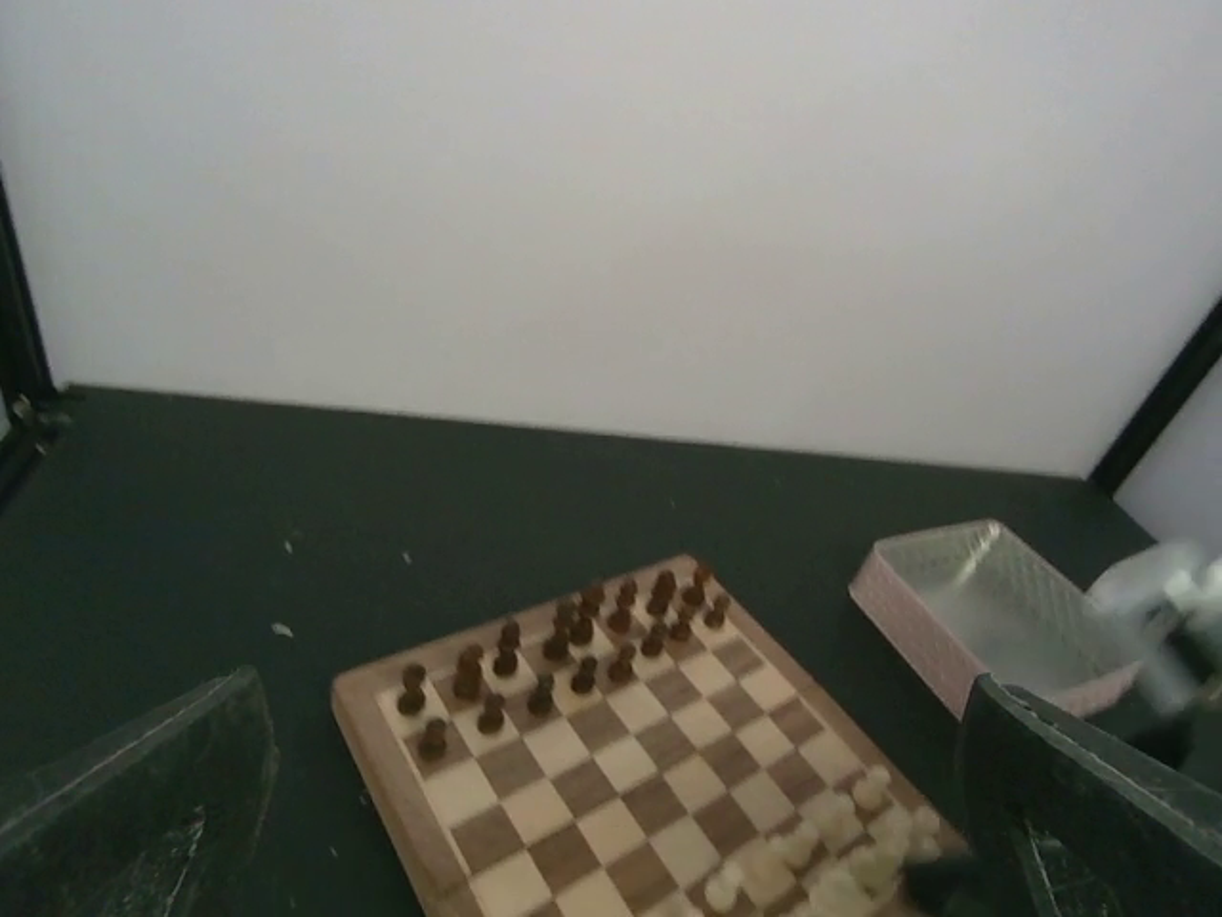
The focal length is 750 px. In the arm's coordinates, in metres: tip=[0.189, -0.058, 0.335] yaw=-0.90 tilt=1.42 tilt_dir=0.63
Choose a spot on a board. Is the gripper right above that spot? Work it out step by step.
Board: at (611, 765)
Going straight down, the gripper lands: below the image
Gap right in the image ~ 0.068 m
Gap up in the image ~ 0.201 m
Image right, in the arm's axes = (cos(yaw), sin(yaw)) = (cos(-0.90), sin(-0.90)) = (0.622, -0.783)
Image up, in the arm's axes = (-sin(yaw), cos(yaw)) = (0.783, 0.622)
Move = gap right * image right + gap up * image up = 0.068 * (0.622, -0.783) + 0.201 * (0.783, 0.622) = (0.200, 0.072) m
Target = tip + move = (0.189, -0.058) + (0.200, 0.072) = (0.389, 0.014) m
Distance to move = sqrt(0.200**2 + 0.072**2) = 0.213 m
Lined up (within 0.02 m)? 0.213 >= 0.02, so no
